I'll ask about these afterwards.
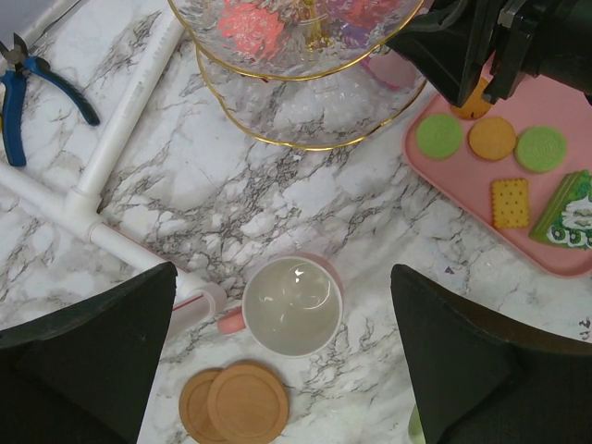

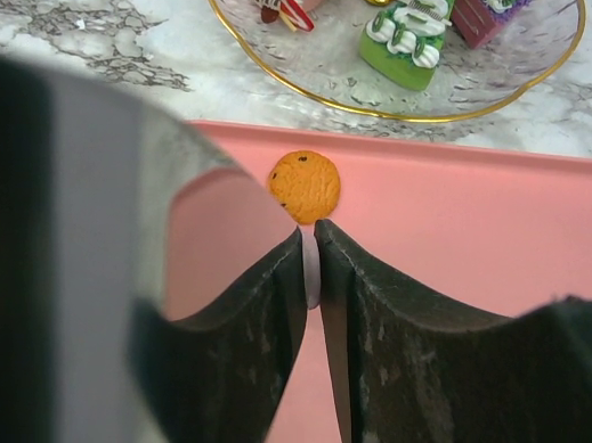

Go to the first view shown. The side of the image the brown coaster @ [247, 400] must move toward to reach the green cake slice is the right.
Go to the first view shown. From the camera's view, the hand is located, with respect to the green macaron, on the left.
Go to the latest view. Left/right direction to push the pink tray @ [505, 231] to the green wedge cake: left.
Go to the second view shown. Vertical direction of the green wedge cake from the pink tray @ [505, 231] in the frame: up
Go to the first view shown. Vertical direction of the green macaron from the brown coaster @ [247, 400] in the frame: up
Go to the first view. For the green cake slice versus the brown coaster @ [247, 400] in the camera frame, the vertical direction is up.
